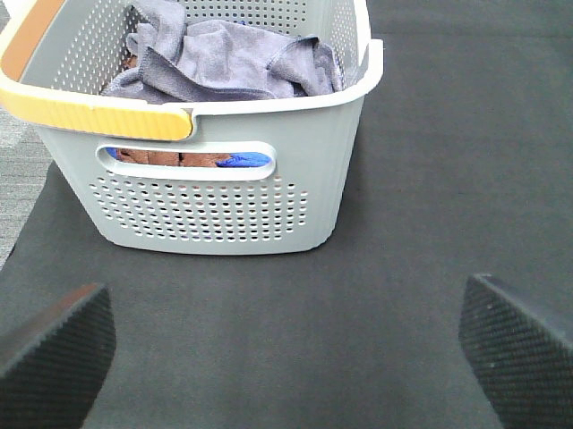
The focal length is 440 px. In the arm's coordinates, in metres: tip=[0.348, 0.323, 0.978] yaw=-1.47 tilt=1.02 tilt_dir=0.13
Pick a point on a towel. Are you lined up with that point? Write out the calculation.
Towel: at (225, 63)
Going straight down, the gripper lands: below the image
Gap right in the image ≈ -0.069 m
Gap up in the image ≈ 0.369 m
Image right, in the arm's axes = (cos(yaw), sin(yaw)) = (cos(-1.47), sin(-1.47)) = (0.101, -0.995)
Image up, in the arm's axes = (-sin(yaw), cos(yaw)) = (0.995, 0.101)
Move = gap right · image right + gap up · image up = -0.069 · (0.101, -0.995) + 0.369 · (0.995, 0.101) = (0.360, 0.106) m
Goal = tip + move = (0.348, 0.323) + (0.360, 0.106) = (0.708, 0.429) m
Length of the move = √(0.360² + 0.106²) = 0.375 m
Lined up (within 0.02 m)? 0.375 ≥ 0.02, so no
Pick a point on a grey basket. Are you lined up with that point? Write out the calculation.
Grey basket: at (225, 206)
Going straight down, the gripper lands: below the image
Gap right in the image ≈ -0.049 m
Gap up in the image ≈ 0.156 m
Image right, in the arm's axes = (cos(yaw), sin(yaw)) = (cos(-1.47), sin(-1.47)) = (0.101, -0.995)
Image up, in the arm's axes = (-sin(yaw), cos(yaw)) = (0.995, 0.101)
Move = gap right · image right + gap up · image up = -0.049 · (0.101, -0.995) + 0.156 · (0.995, 0.101) = (0.150, 0.065) m
Goal = tip + move = (0.348, 0.323) + (0.150, 0.065) = (0.498, 0.388) m
Length of the move = √(0.150² + 0.065²) = 0.163 m
Lined up (within 0.02 m)? 0.163 ≥ 0.02, so no
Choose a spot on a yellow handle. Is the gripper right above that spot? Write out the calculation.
Yellow handle: at (99, 111)
Going straight down, the gripper lands: below the image
Gap right in the image ≈ -0.110 m
Gap up in the image ≈ 0.152 m
Image right, in the arm's axes = (cos(yaw), sin(yaw)) = (cos(-1.47), sin(-1.47)) = (0.101, -0.995)
Image up, in the arm's axes = (-sin(yaw), cos(yaw)) = (0.995, 0.101)
Move = gap right · image right + gap up · image up = -0.110 · (0.101, -0.995) + 0.152 · (0.995, 0.101) = (0.140, 0.125) m
Goal = tip + move = (0.348, 0.323) + (0.140, 0.125) = (0.488, 0.448) m
Length of the move = √(0.140² + 0.125²) = 0.188 m
Lined up (within 0.02 m)? 0.188 ≥ 0.02, so no
